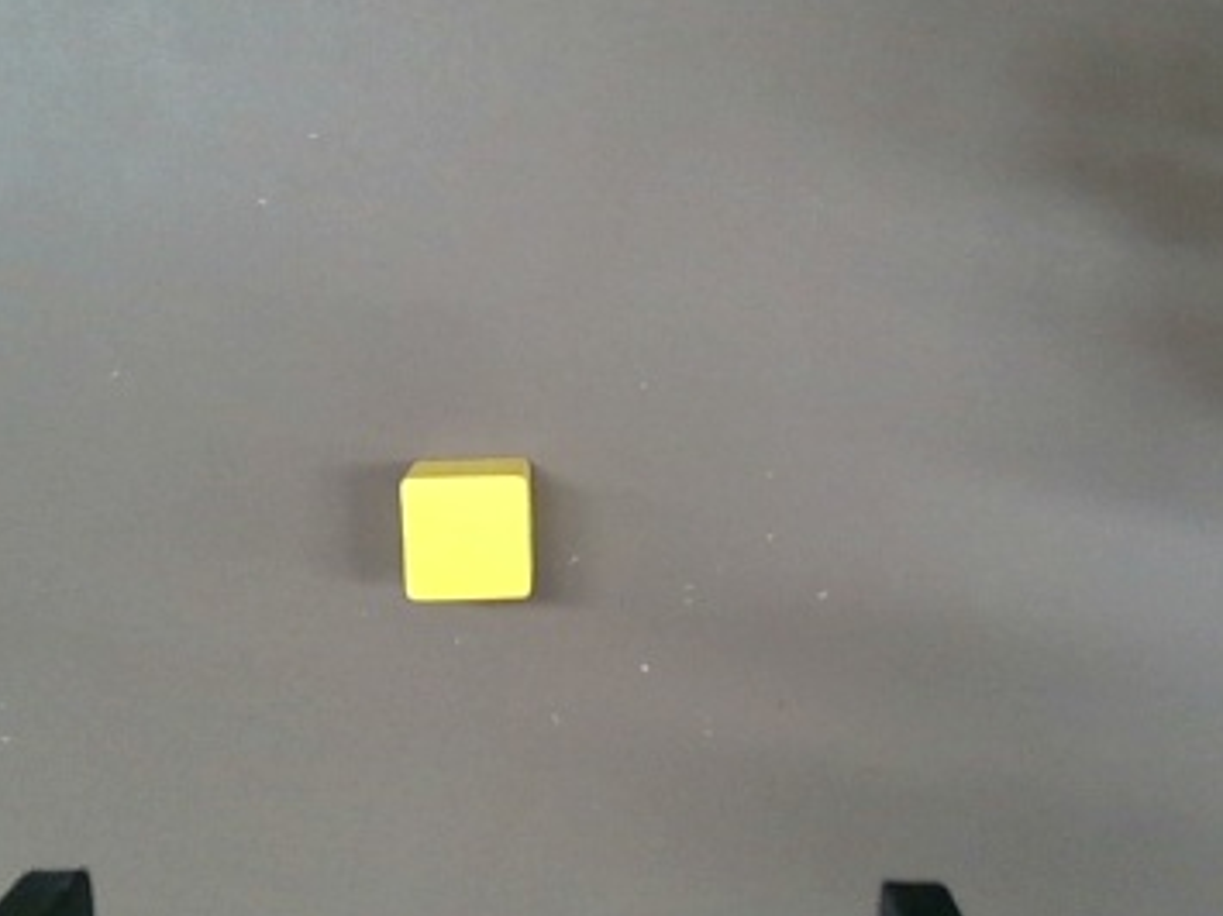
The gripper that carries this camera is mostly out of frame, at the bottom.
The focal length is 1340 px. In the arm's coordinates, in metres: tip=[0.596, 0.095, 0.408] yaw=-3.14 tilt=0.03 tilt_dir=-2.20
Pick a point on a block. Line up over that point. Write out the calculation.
Block: pixel (466, 507)
Where the gripper would land: (538, 478)
Offset right in the image ≈ -0.027 m
Offset up in the image ≈ -0.004 m
Image right, in the arm's axes = (cos(yaw), sin(yaw)) = (cos(-3.14), sin(-3.14)) = (-1.000, -0.002)
Image up, in the arm's axes = (-sin(yaw), cos(yaw)) = (0.002, -1.000)
Move = offset right × image right + offset up × image up = -0.027 × (-1.000, -0.002) + (-0.004) × (0.002, -1.000) = (0.027, 0.004) m
Goal = tip + move = (0.596, 0.095) + (0.027, 0.004) = (0.623, 0.099) m
Distance to move = √(0.027² + 0.004²) = 0.027 m
Lined up before moving (within 0.02 m)? 0.027 ≥ 0.02, so no
